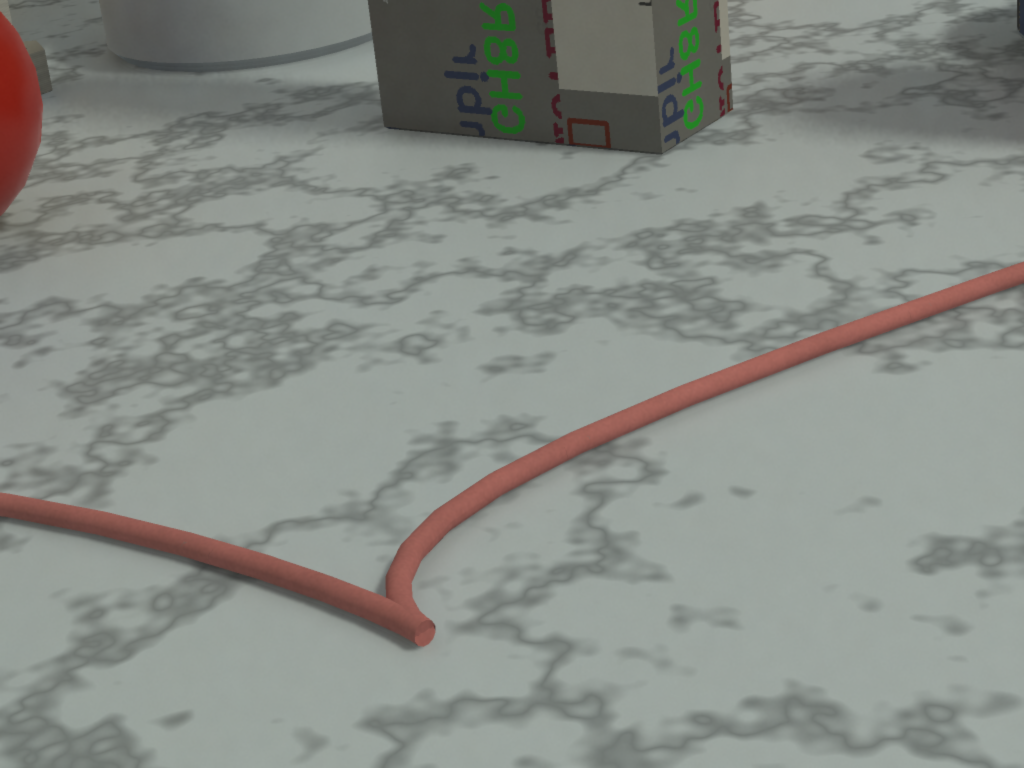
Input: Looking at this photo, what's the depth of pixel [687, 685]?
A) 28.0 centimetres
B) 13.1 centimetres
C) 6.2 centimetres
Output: A)
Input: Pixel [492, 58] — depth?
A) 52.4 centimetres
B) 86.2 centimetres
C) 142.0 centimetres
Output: A)
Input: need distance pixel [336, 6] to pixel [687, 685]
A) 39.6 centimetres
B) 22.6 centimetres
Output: A)
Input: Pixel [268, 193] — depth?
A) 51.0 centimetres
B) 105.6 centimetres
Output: A)
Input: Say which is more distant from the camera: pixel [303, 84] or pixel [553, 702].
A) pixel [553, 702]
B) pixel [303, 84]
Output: B)
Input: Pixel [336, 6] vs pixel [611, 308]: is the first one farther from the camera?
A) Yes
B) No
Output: A)
